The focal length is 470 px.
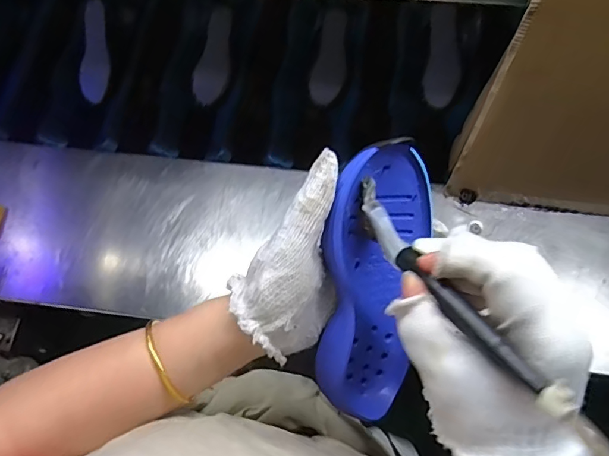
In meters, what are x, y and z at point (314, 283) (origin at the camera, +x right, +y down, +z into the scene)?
(0.006, 0.036, 0.303)

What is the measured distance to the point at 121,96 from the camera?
2.673ft

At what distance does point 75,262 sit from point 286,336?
485mm

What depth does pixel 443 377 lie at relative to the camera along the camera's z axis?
0.754 ft

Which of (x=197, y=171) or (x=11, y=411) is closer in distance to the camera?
(x=11, y=411)

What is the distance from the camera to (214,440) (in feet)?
0.891

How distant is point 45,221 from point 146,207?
0.153m

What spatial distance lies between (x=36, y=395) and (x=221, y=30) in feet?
2.215

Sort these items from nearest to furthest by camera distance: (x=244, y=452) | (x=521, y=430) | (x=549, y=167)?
(x=521, y=430) < (x=244, y=452) < (x=549, y=167)

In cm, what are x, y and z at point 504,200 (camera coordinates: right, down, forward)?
(27.4, -3.7, 64.6)

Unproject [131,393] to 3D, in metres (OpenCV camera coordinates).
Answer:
(-0.109, 0.104, 0.297)

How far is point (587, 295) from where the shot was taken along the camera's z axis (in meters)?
0.626

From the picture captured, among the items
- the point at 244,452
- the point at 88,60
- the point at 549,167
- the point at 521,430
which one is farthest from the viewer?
the point at 88,60

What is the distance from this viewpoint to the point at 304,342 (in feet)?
1.080

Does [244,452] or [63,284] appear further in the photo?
[63,284]

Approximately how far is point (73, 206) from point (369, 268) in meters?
0.543

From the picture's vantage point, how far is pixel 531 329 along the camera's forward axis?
215 millimetres

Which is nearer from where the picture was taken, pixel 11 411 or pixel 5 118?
pixel 11 411

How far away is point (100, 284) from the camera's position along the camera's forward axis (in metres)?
0.655

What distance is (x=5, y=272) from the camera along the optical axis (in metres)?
0.664

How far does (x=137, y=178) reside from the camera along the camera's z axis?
2.321 ft

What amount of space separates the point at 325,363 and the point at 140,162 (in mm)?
507

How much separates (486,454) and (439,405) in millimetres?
29
